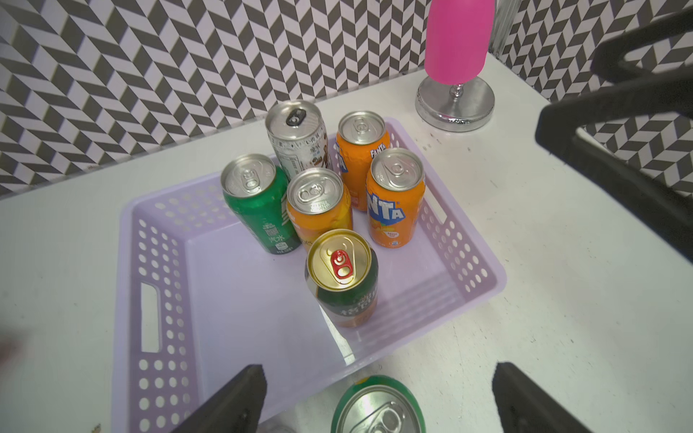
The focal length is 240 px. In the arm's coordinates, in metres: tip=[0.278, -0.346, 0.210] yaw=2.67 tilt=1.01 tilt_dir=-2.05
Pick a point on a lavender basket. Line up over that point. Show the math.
Lavender basket: at (150, 262)
Where the gripper would land: (367, 378)
Error right in the image ≈ -0.238 m
Error up in the image ≈ 0.105 m
Image right, in the arm's axes = (cos(yaw), sin(yaw)) = (cos(2.67), sin(2.67)) = (-0.891, 0.454)
Image up, in the arm's axes = (-sin(yaw), cos(yaw)) = (-0.454, -0.891)
Move = error right · image right + error up · image up = -0.238 · (-0.891, 0.454) + 0.105 · (-0.454, -0.891) = (0.164, -0.202) m
New position = tip + move = (0.278, -0.346) + (0.164, -0.202) = (0.442, -0.548) m
Distance to move = √(0.164² + (-0.202)²) = 0.260 m
Lined up before moving (within 0.02 m)? 0.260 ≥ 0.02, so no
